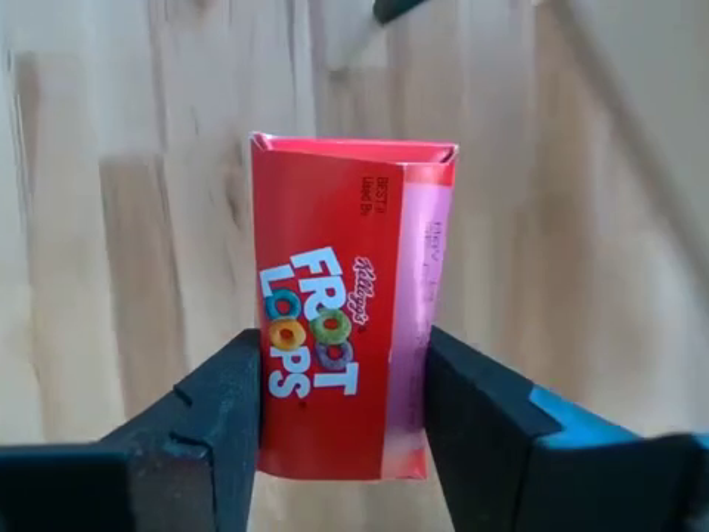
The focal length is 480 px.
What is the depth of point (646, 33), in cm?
27.5
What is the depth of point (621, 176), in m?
0.282
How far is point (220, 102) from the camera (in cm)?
28.1
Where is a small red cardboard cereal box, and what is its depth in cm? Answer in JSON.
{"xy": [350, 194], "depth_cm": 8.4}
